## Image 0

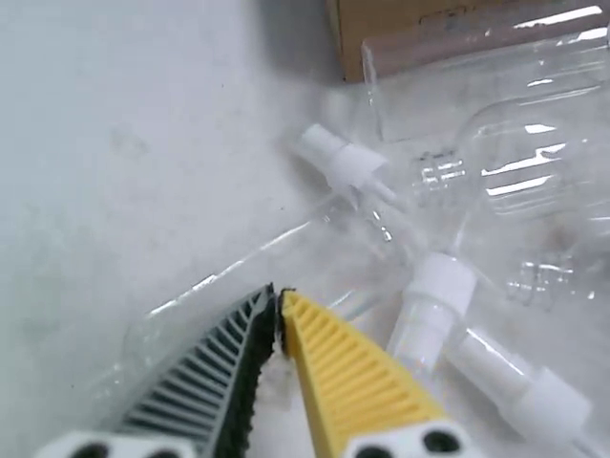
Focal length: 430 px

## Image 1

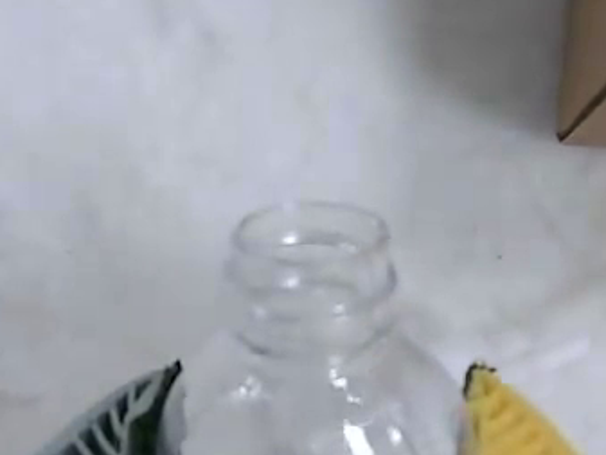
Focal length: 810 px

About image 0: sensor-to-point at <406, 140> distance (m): 0.185
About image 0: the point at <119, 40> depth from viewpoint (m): 0.245
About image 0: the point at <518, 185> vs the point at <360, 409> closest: point at <360, 409>
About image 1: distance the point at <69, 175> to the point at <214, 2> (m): 0.051
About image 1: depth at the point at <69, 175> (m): 0.182
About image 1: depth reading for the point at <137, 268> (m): 0.177
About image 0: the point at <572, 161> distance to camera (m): 0.168
